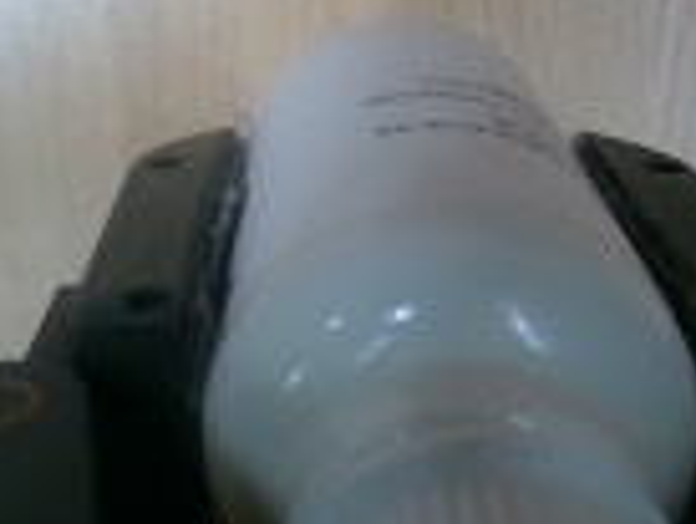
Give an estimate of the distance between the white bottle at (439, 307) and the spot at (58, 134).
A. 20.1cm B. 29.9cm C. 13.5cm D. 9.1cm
C.
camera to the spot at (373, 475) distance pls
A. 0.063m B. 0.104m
A.
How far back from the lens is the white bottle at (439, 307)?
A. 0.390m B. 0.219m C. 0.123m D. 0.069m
D.
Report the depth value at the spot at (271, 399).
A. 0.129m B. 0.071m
B.
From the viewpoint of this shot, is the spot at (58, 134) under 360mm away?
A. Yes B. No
A.
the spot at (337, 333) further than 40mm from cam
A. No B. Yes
B.
